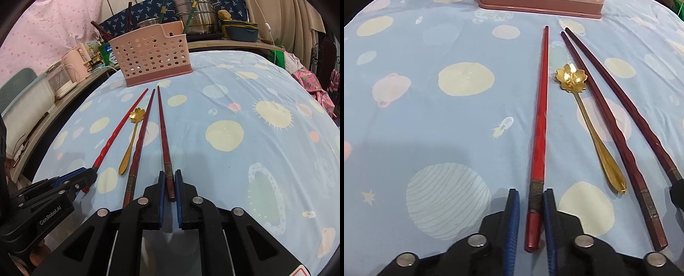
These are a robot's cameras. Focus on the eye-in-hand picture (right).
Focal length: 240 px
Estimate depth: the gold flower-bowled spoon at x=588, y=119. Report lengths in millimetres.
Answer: Looks like 169 mm.
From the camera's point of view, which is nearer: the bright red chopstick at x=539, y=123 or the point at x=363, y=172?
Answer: The nearer one is the point at x=363, y=172.
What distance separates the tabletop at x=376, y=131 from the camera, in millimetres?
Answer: Approximately 145 mm.
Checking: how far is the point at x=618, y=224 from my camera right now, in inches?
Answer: It's about 4.7 in away.
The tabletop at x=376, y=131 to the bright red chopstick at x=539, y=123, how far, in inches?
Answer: Around 4.5 in.
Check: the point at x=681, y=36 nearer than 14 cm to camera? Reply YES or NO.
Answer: NO
